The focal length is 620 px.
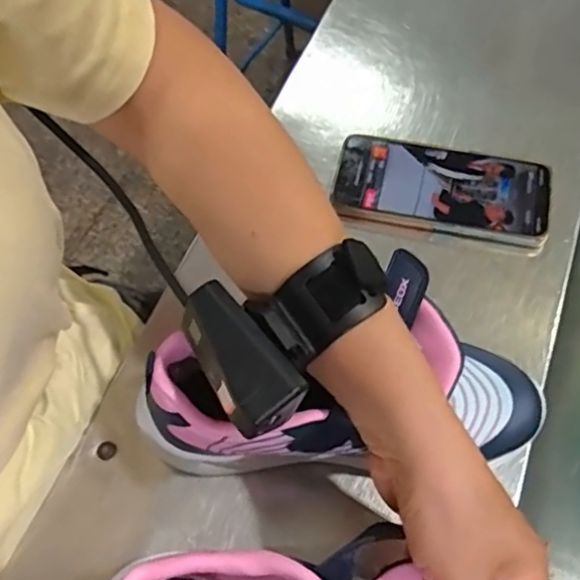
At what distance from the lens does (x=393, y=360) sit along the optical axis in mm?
269

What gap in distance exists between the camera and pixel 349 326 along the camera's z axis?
277 millimetres

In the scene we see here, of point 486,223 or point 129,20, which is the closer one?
point 129,20

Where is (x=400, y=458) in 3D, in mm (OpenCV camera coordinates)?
(47, 72, 262)

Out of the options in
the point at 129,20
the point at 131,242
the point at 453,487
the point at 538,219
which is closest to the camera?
the point at 453,487

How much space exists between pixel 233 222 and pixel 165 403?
0.10 metres

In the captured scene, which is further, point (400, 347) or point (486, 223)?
point (486, 223)

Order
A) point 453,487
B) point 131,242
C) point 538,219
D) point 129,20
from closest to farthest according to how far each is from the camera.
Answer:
point 453,487
point 129,20
point 538,219
point 131,242

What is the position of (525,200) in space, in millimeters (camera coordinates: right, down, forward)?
(178, -68, 466)

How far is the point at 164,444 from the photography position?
0.36m

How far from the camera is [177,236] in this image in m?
1.27

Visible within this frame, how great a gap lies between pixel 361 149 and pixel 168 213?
0.85 meters

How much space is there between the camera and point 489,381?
36.3cm

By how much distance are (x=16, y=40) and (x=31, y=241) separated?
0.08 meters

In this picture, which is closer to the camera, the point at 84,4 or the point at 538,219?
the point at 84,4

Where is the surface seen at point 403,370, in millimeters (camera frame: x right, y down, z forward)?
(49, 35, 266)

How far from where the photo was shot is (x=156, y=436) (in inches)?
14.40

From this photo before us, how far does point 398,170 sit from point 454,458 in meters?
0.29

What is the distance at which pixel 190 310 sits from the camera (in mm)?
289

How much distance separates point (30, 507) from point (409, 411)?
0.24 m

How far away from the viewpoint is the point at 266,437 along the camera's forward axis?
318 millimetres

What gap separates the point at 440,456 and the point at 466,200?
26.7 centimetres

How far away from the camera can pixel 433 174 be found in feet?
1.59
